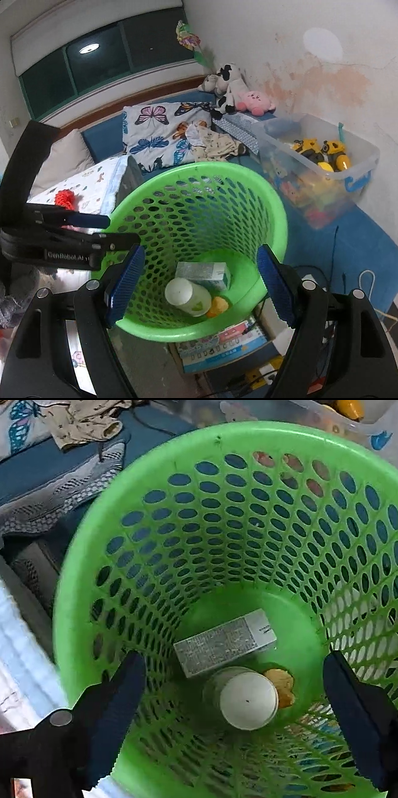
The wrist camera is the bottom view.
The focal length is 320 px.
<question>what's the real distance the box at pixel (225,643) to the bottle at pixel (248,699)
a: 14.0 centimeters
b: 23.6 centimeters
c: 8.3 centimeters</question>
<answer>c</answer>
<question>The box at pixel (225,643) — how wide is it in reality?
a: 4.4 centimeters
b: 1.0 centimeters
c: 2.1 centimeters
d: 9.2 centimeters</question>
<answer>a</answer>
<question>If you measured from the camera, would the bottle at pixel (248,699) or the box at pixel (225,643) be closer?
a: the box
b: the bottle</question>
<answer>b</answer>
